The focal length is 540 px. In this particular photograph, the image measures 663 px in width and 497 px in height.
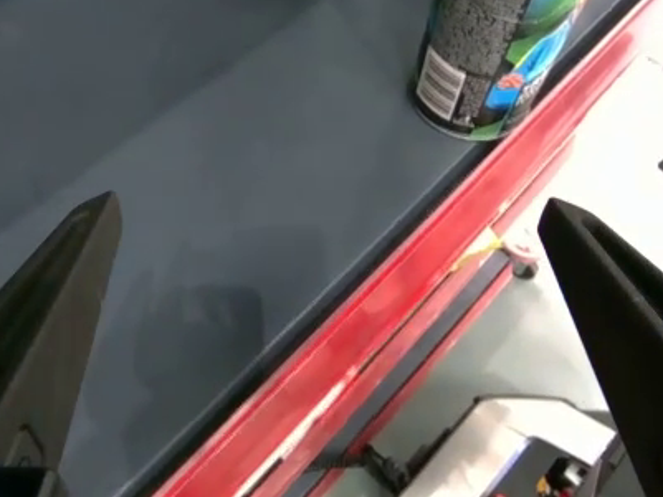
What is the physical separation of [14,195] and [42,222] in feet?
0.078

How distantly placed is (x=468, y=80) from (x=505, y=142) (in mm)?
47

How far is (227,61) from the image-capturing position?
316 mm

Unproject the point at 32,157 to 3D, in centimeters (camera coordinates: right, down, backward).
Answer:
(-16.0, -4.9, -27.9)

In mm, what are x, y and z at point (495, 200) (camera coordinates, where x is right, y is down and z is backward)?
(90, -27, -308)

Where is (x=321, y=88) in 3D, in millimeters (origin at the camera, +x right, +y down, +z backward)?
(-6, -91, -309)

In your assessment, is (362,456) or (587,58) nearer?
(587,58)

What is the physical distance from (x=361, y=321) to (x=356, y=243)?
1.46 inches

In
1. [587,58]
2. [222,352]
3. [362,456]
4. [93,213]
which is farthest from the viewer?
[362,456]

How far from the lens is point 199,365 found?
0.761 feet

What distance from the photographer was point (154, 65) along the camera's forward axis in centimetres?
31.3

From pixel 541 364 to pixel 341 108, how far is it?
42.37 inches

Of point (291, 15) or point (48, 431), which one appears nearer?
point (48, 431)

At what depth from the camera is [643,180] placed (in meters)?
1.519

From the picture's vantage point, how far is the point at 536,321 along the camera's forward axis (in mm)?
1266

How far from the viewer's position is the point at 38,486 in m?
0.061

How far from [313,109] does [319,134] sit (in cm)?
1.8

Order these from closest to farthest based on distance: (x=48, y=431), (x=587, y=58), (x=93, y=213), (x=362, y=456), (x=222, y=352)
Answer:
(x=48, y=431) → (x=93, y=213) → (x=222, y=352) → (x=587, y=58) → (x=362, y=456)

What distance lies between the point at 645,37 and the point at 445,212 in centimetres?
21.3

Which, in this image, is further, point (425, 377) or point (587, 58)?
point (425, 377)

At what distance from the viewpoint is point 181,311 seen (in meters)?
0.243

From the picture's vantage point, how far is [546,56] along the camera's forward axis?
254 millimetres

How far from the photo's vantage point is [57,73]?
307 millimetres
